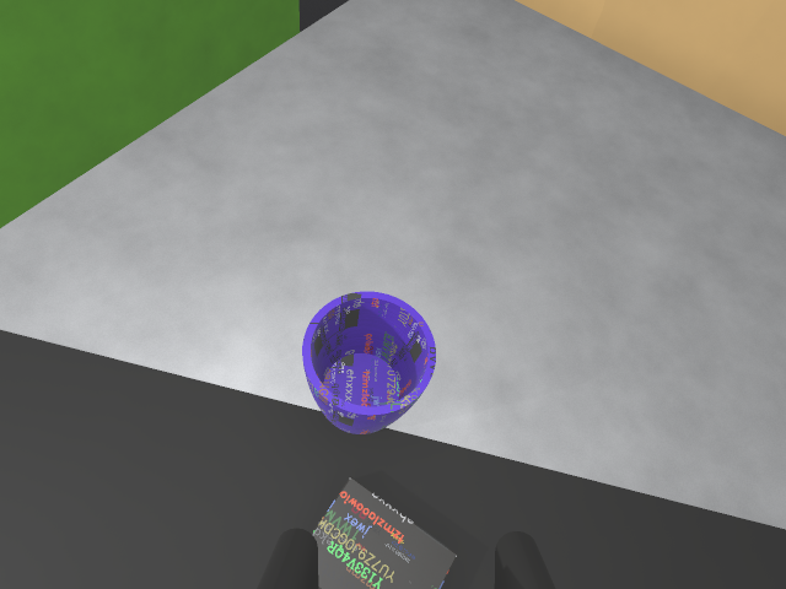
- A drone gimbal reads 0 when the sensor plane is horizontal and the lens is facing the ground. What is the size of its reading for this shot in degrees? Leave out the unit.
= 31
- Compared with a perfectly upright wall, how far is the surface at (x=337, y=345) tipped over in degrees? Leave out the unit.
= 9
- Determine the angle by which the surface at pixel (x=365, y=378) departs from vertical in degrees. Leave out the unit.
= 90
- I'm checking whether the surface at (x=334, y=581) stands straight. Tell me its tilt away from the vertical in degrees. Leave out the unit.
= 90
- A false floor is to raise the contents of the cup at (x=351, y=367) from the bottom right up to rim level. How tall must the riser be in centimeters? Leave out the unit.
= 5.7
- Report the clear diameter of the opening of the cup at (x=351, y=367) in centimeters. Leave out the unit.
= 5.8
